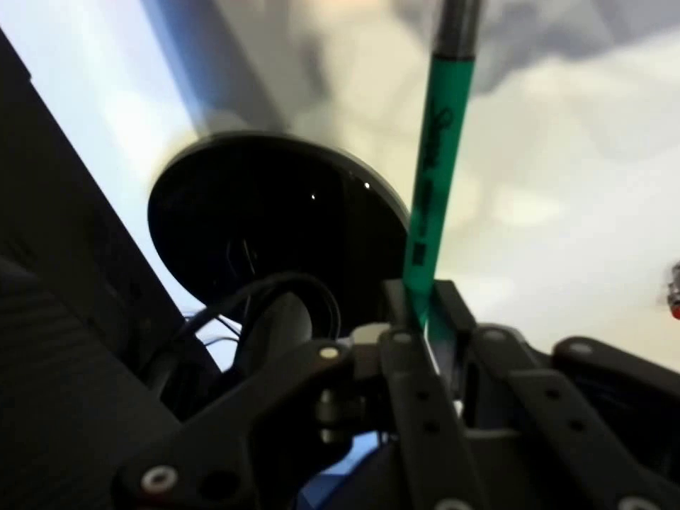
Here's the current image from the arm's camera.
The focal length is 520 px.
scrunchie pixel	no scrunchie in view
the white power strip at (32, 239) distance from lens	not in this picture
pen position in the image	(437, 156)
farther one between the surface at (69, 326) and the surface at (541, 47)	the surface at (541, 47)
